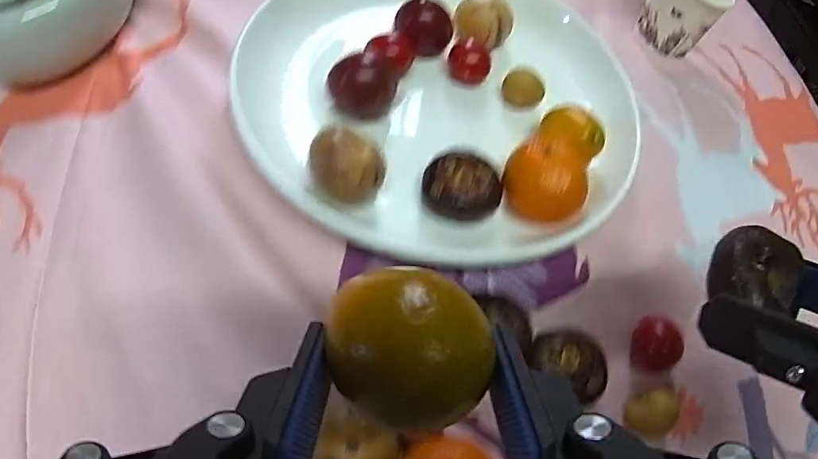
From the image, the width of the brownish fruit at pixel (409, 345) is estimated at 38 mm.
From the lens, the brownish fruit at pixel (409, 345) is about 98 mm away.
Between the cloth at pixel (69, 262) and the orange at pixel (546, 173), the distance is 260 mm.
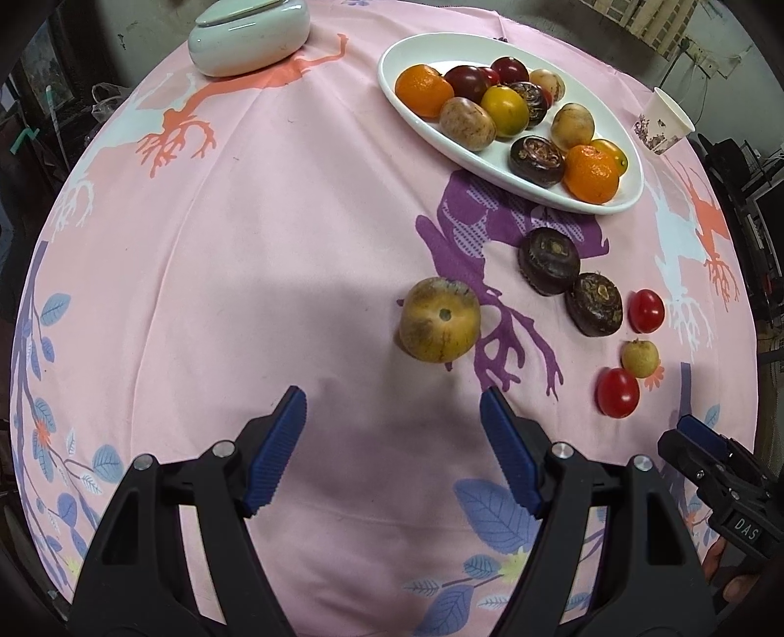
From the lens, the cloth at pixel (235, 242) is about 161 mm away.
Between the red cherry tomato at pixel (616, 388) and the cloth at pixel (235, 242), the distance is 247 mm.
